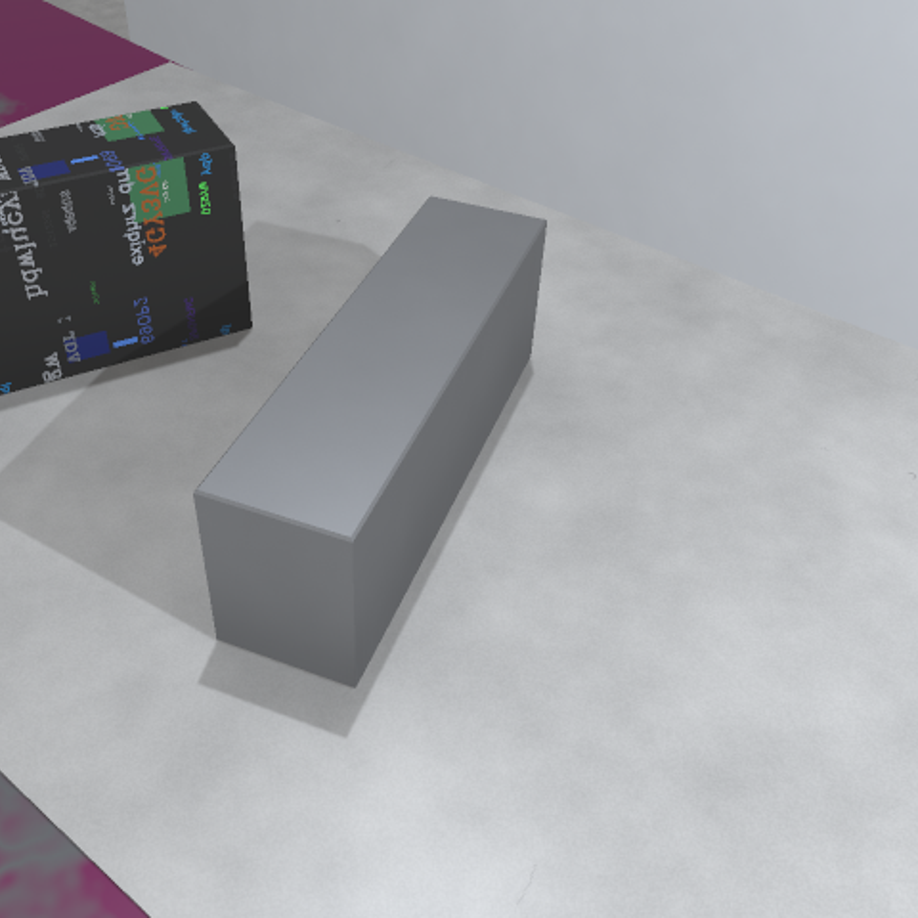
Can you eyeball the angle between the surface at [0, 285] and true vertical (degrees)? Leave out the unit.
0
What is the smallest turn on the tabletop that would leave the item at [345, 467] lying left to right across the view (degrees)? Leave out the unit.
70
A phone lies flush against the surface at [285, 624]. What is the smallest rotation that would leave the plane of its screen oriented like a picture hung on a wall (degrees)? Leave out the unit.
0
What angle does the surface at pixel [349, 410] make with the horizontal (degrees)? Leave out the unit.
0
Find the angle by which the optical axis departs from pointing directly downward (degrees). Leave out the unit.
48
